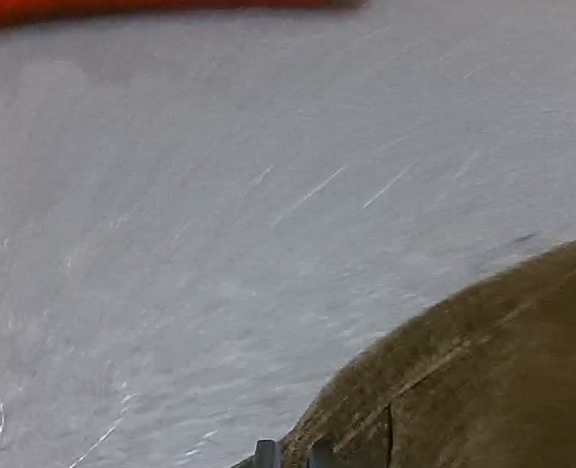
1. Guess how far the spot at (323, 24) is from the lens. (in centimeters)
58.0
2. Work out which of the spot at (431, 47) and the spot at (535, 30) is closer to the camera.
spot at (431, 47)
3. Would you say the spot at (475, 10) or the spot at (350, 348) is farther from the camera?
spot at (475, 10)
4. Please verify whether the lens is less than 30 centimetres from the spot at (409, 33).
Nope
5. dist the spot at (323, 24) to the spot at (535, 30), in centimeters?
31.9
6. Length of the straight line joining the spot at (350, 348) and the spot at (237, 311), in centimeters?
5.6
